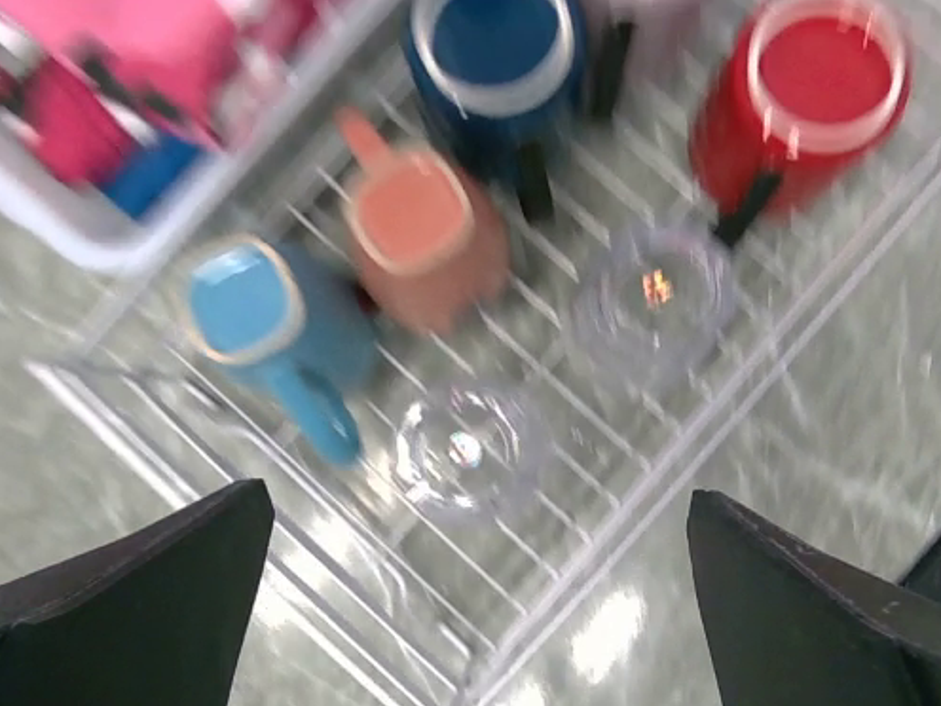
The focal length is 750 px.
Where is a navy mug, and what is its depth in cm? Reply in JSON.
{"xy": [496, 38], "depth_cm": 33.7}
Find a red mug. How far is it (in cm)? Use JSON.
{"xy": [811, 92], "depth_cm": 33.0}
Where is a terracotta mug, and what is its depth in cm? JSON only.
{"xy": [427, 230], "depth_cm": 31.5}
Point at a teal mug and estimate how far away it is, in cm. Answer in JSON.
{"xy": [276, 319], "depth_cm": 31.6}
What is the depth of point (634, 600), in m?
0.455
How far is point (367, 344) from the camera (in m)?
0.396
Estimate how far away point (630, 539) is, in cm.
44.6
